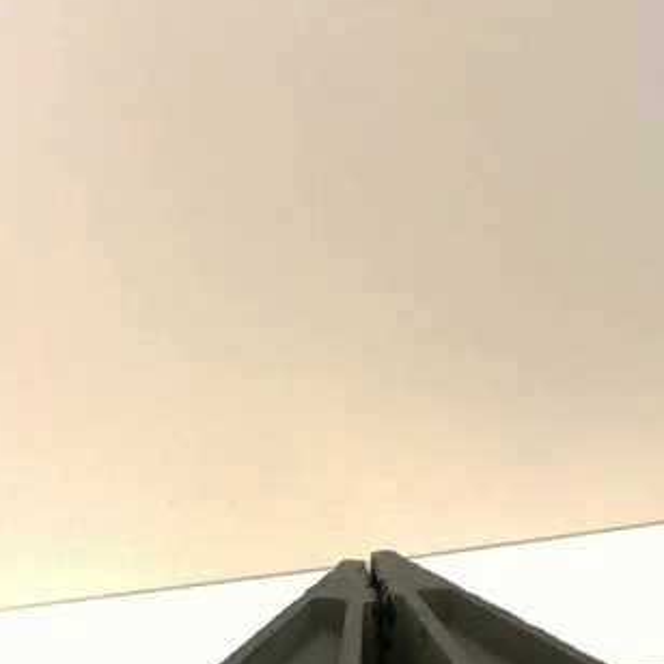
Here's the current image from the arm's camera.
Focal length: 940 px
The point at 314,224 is 24 cm above the tabletop.
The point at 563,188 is 24 cm above the tabletop.
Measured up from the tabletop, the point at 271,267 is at 22 cm.
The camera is 44 cm above the tabletop.
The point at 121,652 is 0 cm above the tabletop.
